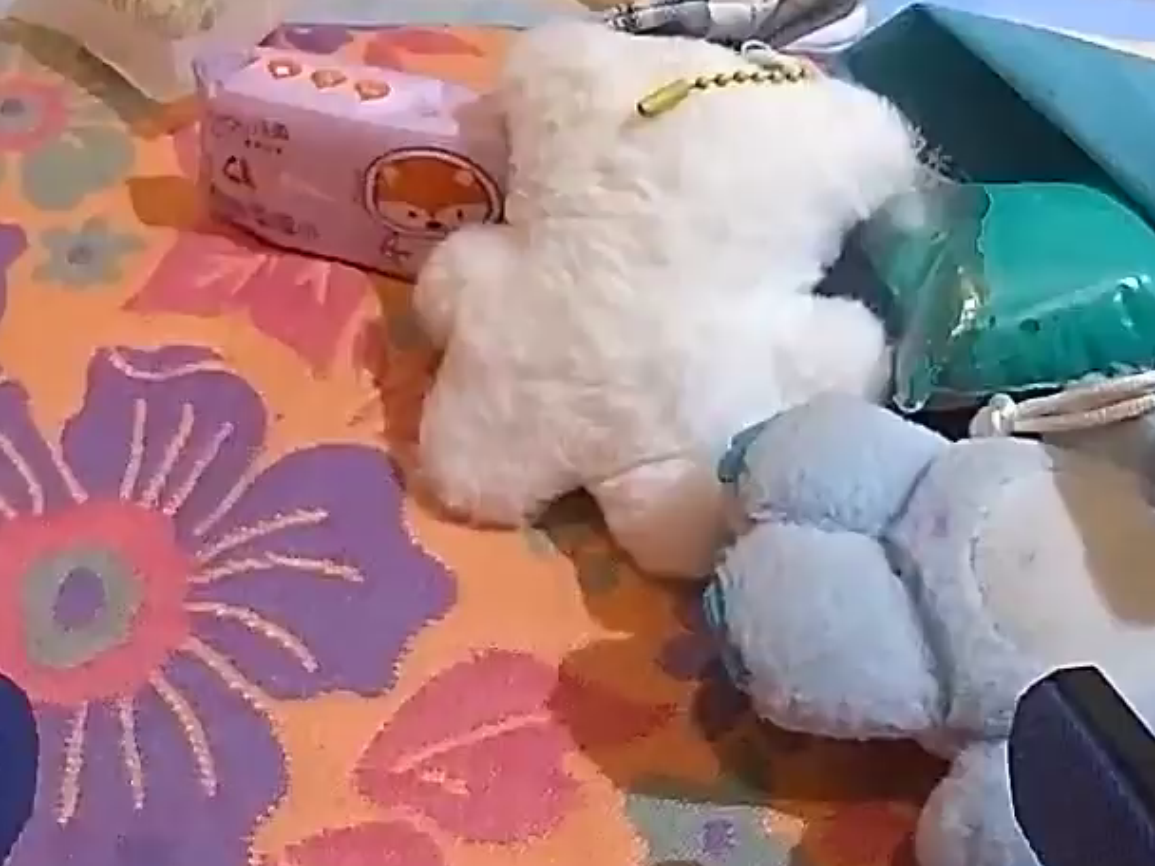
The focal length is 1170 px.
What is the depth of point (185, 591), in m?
0.178
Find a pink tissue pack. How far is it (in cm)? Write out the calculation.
Position in the image: (321, 154)
Edge pixels: (326, 255), (370, 67)
Size in pixels = √((370 - 326)² + (255 - 67)²) = 193 px
Physical size ≈ 4.1 cm
Depth = focal length · physical size / size in pixels = 1170 · 4.1 / 193 = 24.9 cm
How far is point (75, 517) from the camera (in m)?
0.188
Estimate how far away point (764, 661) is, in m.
0.137
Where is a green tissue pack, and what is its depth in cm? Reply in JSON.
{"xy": [1019, 291], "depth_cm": 16.8}
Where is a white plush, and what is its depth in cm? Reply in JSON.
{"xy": [639, 308], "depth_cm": 18.1}
